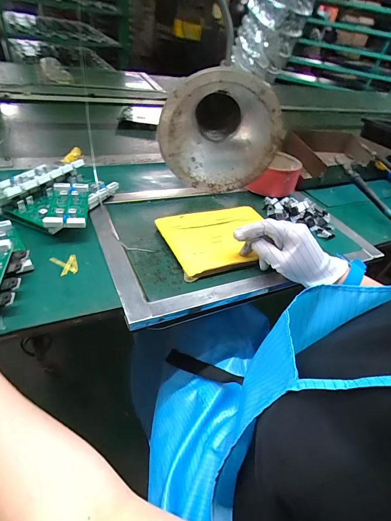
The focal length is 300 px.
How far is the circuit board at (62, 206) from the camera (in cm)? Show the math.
Opposite edges: (42, 218), (86, 218)
Actual size ≈ 6.7 cm
Size in the image = 86 - 42 = 44 px
Depth = focal length · actual size / size in the image = 300 · 6.7 / 44 = 45.7 cm
